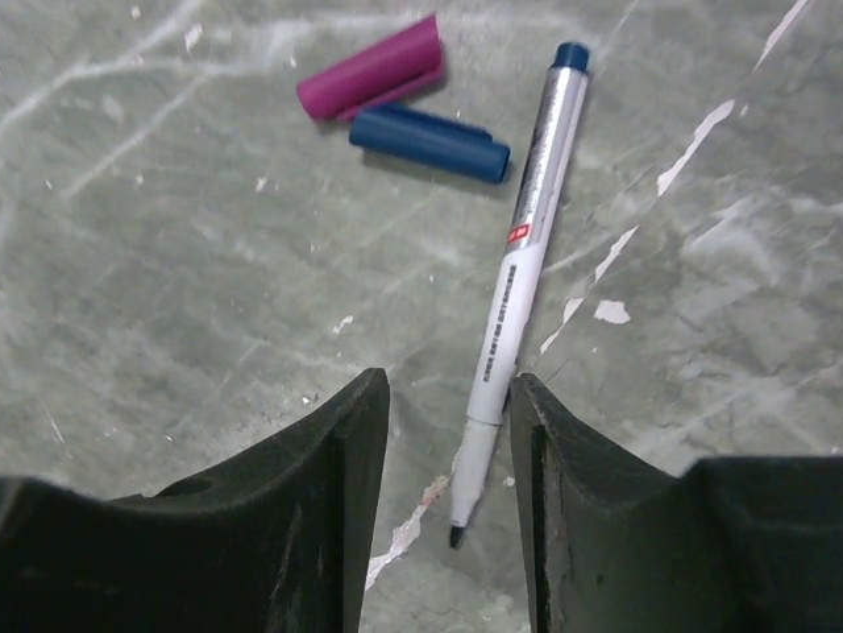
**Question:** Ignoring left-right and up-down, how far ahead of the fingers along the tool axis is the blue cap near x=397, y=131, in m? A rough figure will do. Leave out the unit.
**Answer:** 0.05

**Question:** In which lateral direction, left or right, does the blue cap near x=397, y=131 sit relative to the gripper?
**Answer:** left

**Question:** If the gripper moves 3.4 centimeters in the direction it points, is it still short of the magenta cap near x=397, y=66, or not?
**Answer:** Yes.

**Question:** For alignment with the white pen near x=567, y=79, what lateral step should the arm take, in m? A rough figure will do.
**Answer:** 0.03 right

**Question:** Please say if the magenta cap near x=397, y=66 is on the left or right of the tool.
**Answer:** left

